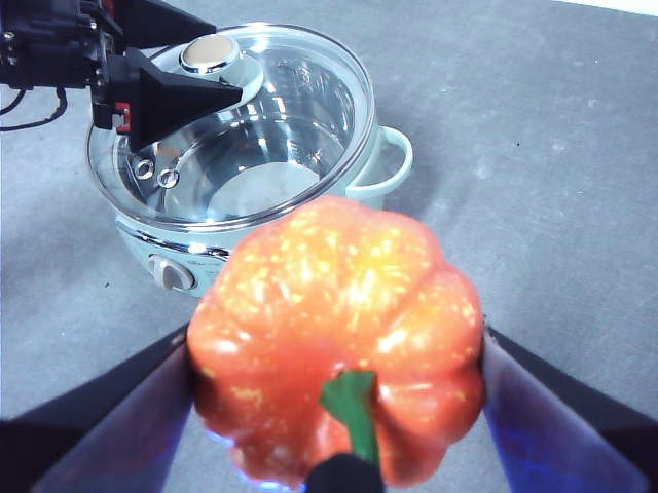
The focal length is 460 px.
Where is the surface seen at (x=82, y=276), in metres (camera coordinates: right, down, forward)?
(-0.266, 0.033, 0.487)

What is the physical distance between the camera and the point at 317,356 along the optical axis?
9.9 centimetres

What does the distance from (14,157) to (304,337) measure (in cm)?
66.8

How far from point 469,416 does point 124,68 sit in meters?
0.295

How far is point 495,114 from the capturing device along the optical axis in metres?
0.550

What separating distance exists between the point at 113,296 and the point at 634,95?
0.619 meters

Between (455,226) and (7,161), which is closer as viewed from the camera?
(455,226)

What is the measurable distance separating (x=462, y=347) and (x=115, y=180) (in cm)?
35.2

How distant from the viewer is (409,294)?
102mm

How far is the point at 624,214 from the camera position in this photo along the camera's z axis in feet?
1.492

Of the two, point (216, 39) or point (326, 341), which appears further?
point (216, 39)

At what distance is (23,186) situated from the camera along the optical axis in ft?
1.880

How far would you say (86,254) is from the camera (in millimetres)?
504

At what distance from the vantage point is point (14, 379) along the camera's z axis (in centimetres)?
43.0

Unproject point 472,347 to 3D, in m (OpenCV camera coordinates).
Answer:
(0.030, 0.023, 0.103)

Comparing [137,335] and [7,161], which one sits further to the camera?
[7,161]

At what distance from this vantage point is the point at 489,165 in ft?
1.667
